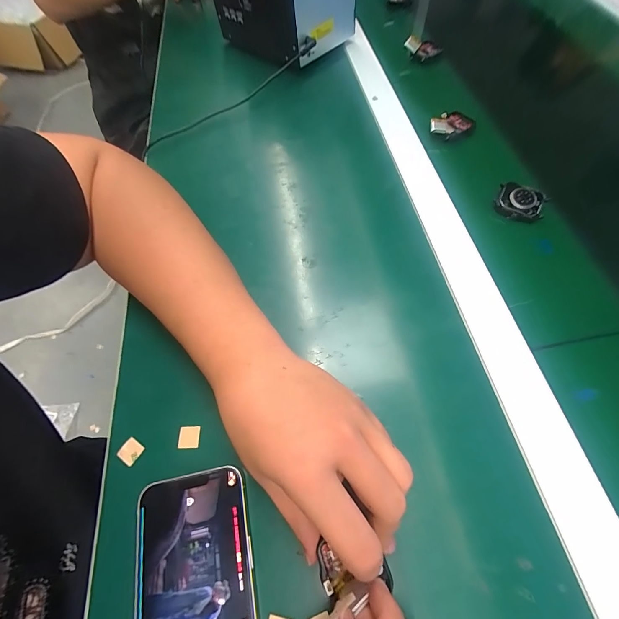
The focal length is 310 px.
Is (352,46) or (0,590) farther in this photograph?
(352,46)

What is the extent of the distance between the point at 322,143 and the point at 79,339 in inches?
46.02

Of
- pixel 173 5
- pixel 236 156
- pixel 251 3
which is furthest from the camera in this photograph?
pixel 173 5

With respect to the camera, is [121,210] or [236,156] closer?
[121,210]

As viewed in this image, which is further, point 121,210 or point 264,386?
point 121,210

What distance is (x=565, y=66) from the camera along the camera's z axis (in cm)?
97.0

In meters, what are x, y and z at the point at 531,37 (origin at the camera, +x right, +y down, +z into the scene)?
(0.699, -0.856, 0.988)

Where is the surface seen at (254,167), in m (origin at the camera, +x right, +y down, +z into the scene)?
(-0.065, -0.168, 0.371)

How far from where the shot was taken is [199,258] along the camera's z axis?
247 millimetres

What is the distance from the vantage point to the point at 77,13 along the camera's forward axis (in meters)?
0.73

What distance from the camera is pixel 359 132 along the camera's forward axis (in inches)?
15.54

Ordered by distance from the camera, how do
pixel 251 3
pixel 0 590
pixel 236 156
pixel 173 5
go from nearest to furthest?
pixel 0 590 → pixel 236 156 → pixel 251 3 → pixel 173 5

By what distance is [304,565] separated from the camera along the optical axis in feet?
0.65

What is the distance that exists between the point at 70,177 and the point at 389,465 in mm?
299

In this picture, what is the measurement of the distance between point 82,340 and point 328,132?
3.829ft

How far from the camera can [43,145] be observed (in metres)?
0.23

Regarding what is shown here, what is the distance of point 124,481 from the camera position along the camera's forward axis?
22.7 centimetres

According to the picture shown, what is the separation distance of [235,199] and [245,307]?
169mm

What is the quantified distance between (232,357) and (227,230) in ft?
0.58

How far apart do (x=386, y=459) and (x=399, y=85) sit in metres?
0.54

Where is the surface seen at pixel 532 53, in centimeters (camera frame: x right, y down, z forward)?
(71.9, -82.3, 101.0)

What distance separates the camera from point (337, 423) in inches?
6.54

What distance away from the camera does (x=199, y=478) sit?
0.710 feet
